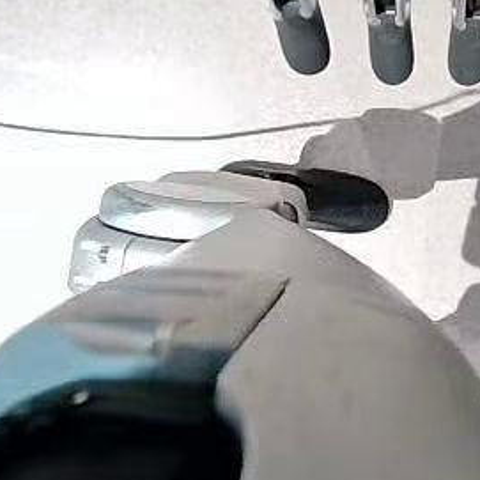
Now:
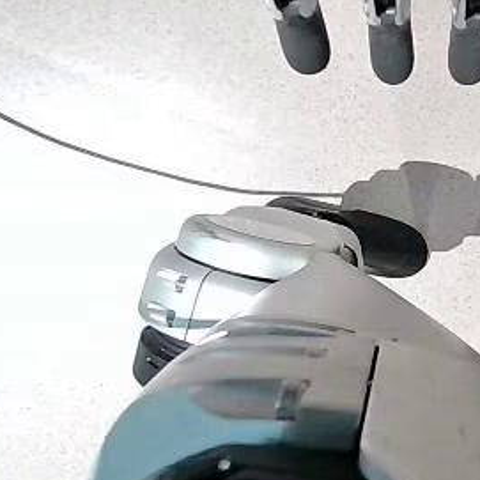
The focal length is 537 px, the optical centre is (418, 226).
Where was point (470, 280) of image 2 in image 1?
[441, 221]
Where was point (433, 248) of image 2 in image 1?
[399, 197]
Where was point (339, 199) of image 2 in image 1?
[293, 158]
